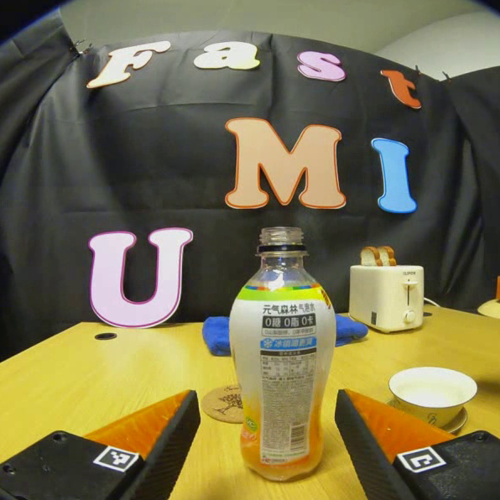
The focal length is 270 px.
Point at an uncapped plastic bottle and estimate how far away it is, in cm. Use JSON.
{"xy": [283, 366], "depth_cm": 13.2}
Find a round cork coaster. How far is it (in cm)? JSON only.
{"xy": [224, 403], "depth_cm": 26.6}
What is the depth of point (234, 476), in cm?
15.0
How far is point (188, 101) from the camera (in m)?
0.620
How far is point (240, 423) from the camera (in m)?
0.231
